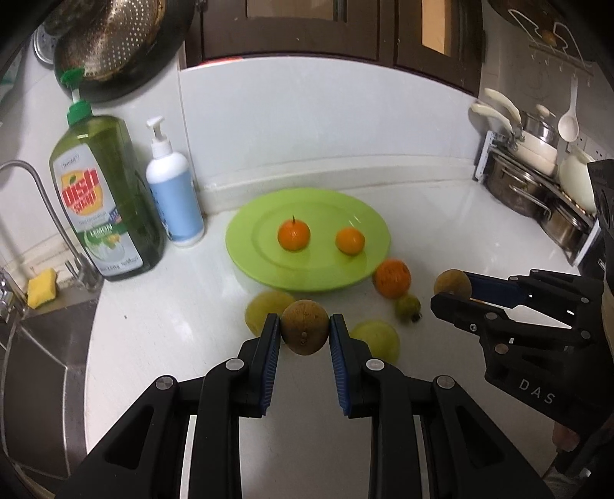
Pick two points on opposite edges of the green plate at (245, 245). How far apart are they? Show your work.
Physical size ≈ 21.7 cm
Opposite edges: (225, 240), (391, 240)
Apparent size = 391 - 225 = 166 px
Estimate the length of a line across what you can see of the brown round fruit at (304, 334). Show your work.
Physical size ≈ 2.8 cm
Opposite edges: (303, 299), (306, 355)
Apparent size = √((306 - 303)² + (355 - 299)²) = 56 px
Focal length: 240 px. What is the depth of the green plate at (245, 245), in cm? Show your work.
Depth = focal length × physical size / apparent size = 240 × 21.7 / 166 = 31.4 cm
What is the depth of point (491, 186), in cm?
48.1
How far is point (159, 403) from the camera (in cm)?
5.3
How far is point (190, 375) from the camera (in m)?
0.184
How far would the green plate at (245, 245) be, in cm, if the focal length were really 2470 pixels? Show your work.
Depth = focal length × physical size / apparent size = 2470 × 21.7 / 166 = 322.9 cm
